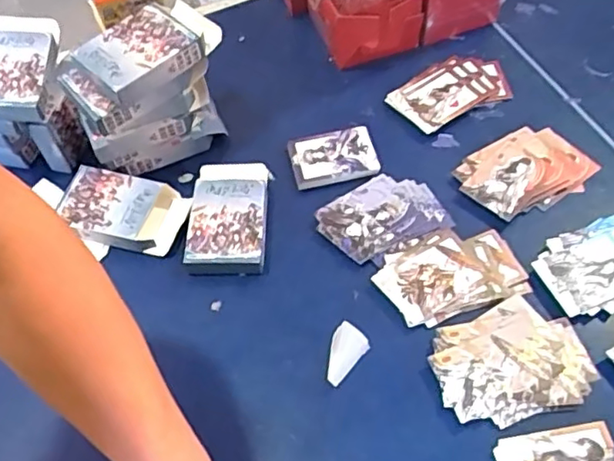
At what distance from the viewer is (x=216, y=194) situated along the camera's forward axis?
644 millimetres

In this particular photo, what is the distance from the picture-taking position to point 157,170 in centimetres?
69.0

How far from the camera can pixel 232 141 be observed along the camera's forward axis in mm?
722

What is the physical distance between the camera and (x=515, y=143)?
683 mm

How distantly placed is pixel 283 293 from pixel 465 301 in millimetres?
176

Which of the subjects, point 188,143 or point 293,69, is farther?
point 293,69

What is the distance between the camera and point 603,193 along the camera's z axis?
65.3 cm

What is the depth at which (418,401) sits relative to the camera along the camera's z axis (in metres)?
0.537

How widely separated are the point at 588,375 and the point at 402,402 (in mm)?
167

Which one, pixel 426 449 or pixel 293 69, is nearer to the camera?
pixel 426 449

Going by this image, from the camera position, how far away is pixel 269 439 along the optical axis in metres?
0.526

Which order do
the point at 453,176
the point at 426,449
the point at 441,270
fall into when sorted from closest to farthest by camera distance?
the point at 426,449 < the point at 441,270 < the point at 453,176

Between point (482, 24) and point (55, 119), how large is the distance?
1.794 feet

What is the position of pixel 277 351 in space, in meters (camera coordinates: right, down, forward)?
(-0.027, 0.112, 0.569)

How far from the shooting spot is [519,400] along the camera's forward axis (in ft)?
1.725

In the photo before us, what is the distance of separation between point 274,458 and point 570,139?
482 mm

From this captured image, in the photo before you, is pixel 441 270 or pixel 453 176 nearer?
pixel 441 270

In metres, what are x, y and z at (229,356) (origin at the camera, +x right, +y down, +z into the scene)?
(-0.072, 0.117, 0.568)

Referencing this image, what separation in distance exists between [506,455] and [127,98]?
1.495 feet

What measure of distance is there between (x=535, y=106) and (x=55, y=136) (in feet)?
1.799

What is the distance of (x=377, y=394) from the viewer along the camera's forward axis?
0.541m

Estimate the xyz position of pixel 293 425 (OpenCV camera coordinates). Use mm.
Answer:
(-12, 169, 529)

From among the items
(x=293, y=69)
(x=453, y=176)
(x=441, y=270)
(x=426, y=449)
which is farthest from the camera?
(x=293, y=69)
